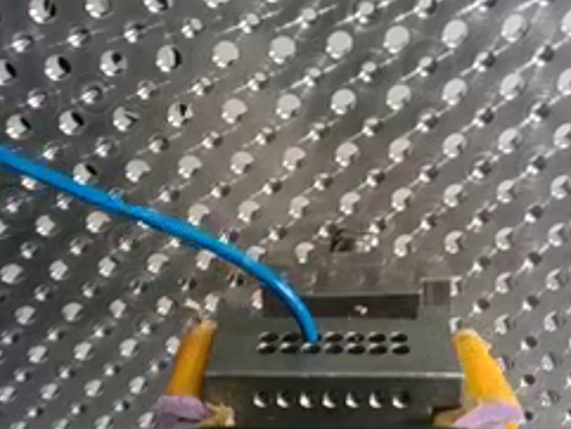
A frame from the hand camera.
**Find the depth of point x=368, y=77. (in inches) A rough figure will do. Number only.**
10

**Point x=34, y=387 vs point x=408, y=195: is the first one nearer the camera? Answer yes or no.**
No

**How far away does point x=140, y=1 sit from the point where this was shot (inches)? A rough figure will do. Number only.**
10

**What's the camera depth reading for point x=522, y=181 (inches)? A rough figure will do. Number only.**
11

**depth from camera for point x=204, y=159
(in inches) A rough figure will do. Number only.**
11

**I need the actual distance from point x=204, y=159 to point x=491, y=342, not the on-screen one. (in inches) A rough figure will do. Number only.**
6

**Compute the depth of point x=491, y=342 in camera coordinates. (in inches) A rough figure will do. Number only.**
12

